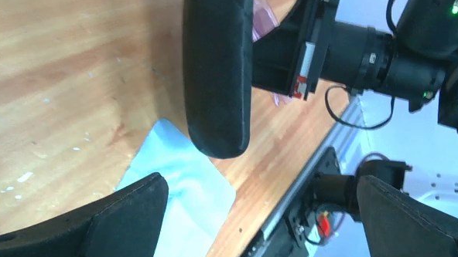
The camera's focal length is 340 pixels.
<question>The gripper tips — how far from the light blue cloth at (202, 194)?
1. 21.7 cm 2. 9.9 cm 3. 47.5 cm</question>
<answer>1.</answer>
